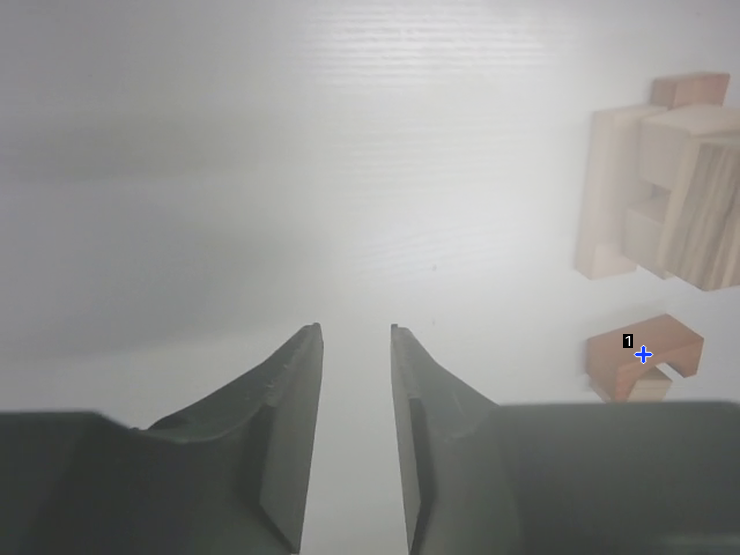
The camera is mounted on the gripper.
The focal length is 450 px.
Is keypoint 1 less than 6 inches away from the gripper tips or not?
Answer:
no
